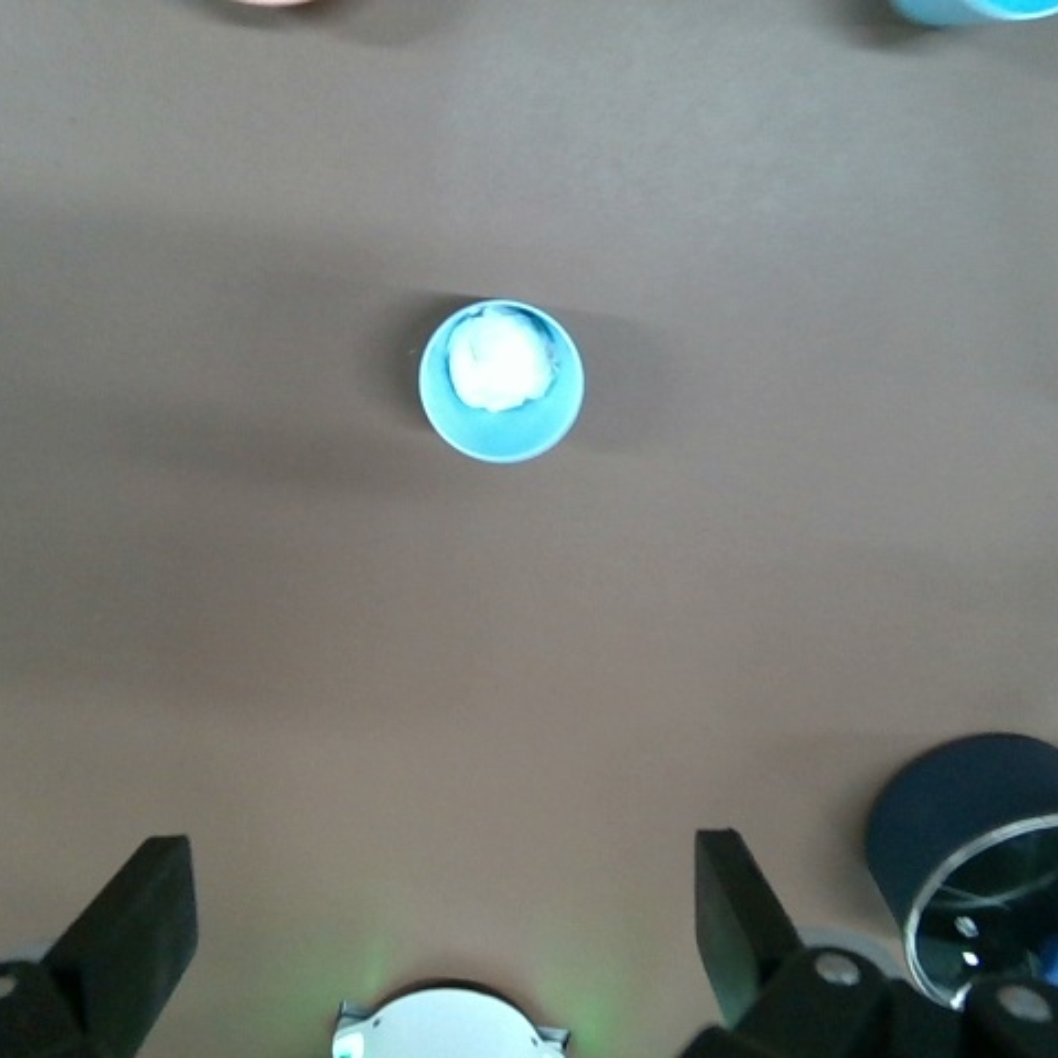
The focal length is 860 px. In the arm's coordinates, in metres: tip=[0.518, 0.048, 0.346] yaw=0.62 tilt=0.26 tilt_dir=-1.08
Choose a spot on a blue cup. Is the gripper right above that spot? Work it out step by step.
Blue cup: at (514, 435)
Going straight down, the gripper lands at: (496, 436)
Error right in the picture ≈ 0.009 m
Error up in the picture ≈ -0.001 m
Picture right, in the arm's axes = (cos(yaw), sin(yaw)) = (cos(0.62), sin(0.62)) = (0.814, 0.581)
Picture up, in the arm's axes = (-sin(yaw), cos(yaw)) = (-0.581, 0.814)
Move = error right × picture right + error up × picture up = 0.009 × (0.814, 0.581) + (-0.001) × (-0.581, 0.814) = (0.008, 0.004) m
New position = tip + move = (0.518, 0.048) + (0.008, 0.004) = (0.526, 0.052) m
Distance to move = √(0.008² + 0.004²) = 0.009 m
Lined up (within 0.02 m)? 0.009 < 0.02, so yes
